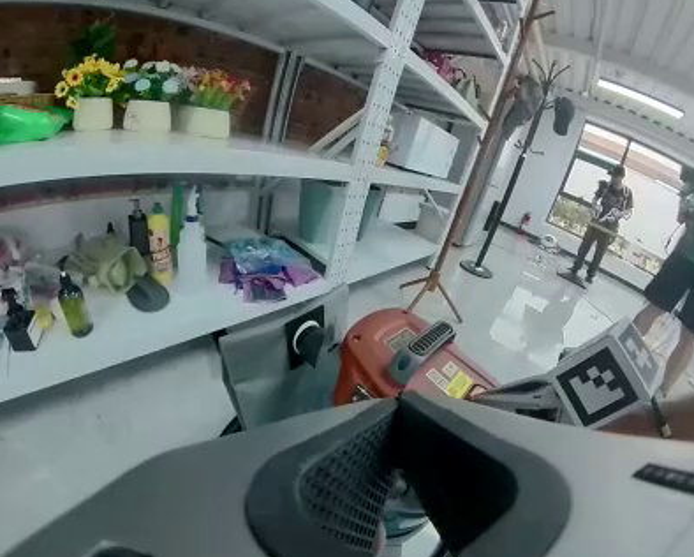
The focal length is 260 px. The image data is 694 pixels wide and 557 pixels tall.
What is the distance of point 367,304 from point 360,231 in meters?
0.39

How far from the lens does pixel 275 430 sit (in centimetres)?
8.6

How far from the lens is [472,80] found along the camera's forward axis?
1083 millimetres

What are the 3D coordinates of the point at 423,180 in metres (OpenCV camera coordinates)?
(0.348, -0.459, 1.159)

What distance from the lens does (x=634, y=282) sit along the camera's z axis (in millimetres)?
3254

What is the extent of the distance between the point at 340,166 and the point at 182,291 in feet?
1.96

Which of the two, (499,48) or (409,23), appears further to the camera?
(499,48)

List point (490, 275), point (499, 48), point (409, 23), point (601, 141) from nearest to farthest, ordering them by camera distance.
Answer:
point (409, 23)
point (499, 48)
point (490, 275)
point (601, 141)

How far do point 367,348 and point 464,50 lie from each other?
1.81 m

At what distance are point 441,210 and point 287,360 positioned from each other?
1559 mm

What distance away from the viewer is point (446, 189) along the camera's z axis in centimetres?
137.9

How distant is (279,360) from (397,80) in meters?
0.86

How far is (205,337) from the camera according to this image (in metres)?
0.86

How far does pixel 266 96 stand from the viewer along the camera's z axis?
3.572 feet

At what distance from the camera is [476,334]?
1217mm

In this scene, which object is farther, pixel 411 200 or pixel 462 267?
pixel 411 200

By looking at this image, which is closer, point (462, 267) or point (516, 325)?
point (516, 325)

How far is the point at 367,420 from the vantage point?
93 mm

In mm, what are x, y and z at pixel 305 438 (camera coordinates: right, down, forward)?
(-15, 52, 82)

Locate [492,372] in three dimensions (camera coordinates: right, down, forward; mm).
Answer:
(601, 409, 987)

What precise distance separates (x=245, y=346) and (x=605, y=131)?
6.05 m

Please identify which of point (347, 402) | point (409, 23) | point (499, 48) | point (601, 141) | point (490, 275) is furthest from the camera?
point (601, 141)

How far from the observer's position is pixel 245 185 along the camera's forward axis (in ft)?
4.09
